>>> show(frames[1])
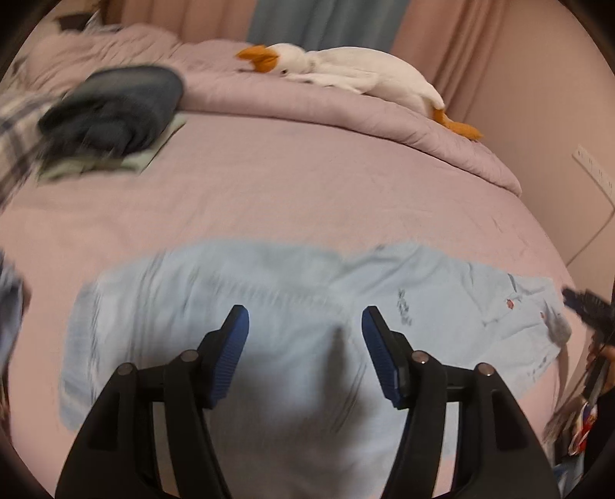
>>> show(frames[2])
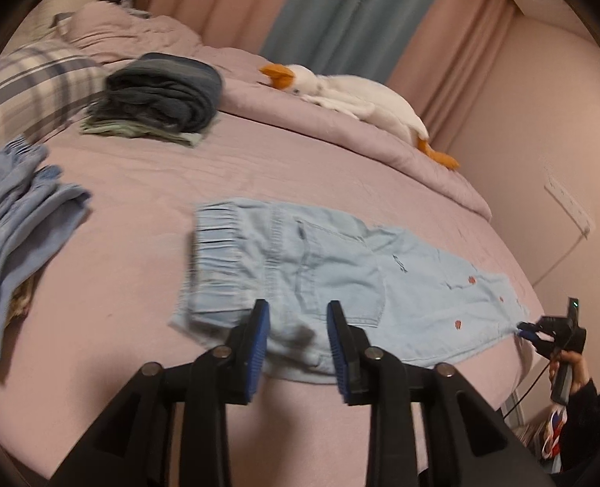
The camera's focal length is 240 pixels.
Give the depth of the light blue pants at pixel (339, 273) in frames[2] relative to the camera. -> roughly 0.207 meters
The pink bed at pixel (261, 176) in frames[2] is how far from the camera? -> roughly 0.340 meters
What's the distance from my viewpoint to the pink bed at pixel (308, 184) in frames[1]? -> roughly 0.288 meters
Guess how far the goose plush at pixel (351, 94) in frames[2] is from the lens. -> roughly 0.710 meters
